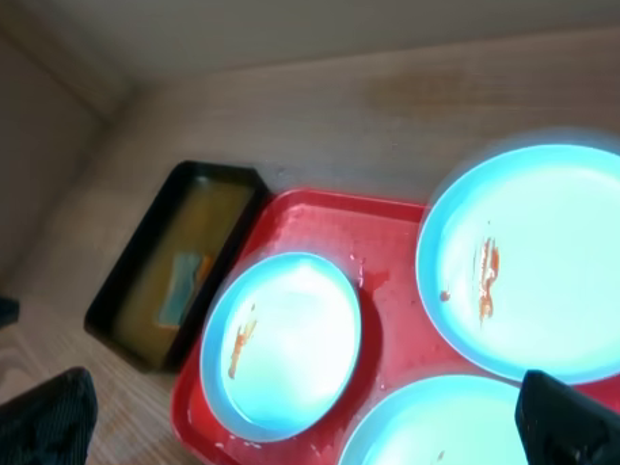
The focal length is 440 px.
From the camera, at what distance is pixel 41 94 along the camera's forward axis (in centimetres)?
84.3

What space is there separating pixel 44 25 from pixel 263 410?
0.839 m

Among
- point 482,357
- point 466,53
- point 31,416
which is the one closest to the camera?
point 31,416

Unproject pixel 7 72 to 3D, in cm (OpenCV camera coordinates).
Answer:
(-55.8, -29.5, 79.7)

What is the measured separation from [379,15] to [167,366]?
0.479m

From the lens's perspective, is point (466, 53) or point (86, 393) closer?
point (86, 393)

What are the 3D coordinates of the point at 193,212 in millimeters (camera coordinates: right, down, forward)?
(-161, -28, 608)

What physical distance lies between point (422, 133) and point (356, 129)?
0.289 feet

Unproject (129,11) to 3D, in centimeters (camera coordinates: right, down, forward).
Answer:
(-30.2, -37.1, 72.7)

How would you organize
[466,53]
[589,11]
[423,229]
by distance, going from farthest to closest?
[466,53] → [589,11] → [423,229]

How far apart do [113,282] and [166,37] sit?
0.437 meters

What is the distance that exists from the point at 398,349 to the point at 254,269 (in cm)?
17.9

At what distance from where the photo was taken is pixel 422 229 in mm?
382

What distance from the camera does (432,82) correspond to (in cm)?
50.8

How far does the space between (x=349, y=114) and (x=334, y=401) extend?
0.343 m

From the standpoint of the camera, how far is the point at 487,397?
1.042ft

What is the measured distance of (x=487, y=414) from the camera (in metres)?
0.317

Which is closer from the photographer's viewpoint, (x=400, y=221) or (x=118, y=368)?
(x=400, y=221)

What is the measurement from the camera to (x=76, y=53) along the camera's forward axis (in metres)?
0.872

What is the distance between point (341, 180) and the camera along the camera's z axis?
0.506 m

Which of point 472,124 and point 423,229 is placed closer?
point 423,229

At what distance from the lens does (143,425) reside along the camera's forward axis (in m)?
0.477

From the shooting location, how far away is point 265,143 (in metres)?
0.611
